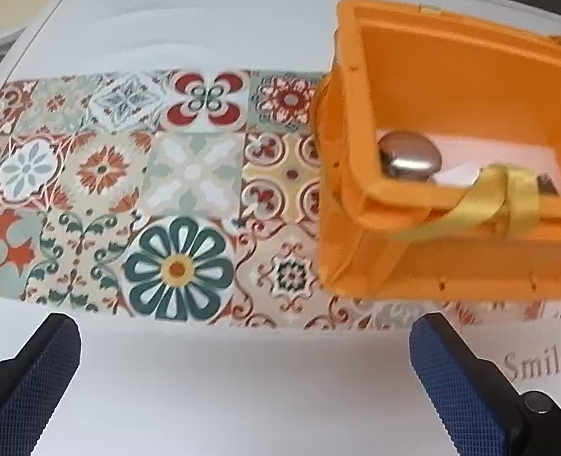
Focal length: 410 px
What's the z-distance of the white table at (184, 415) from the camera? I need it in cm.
Approximately 26.8cm.
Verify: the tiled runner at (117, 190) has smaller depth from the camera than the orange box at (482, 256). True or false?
false
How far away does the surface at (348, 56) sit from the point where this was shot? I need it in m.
The camera is 0.243m from the surface at (348, 56).
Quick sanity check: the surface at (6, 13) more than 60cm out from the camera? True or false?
true
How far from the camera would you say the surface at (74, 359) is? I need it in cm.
Estimated at 10.5cm.
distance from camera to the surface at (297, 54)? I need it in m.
About 0.463m from the camera.
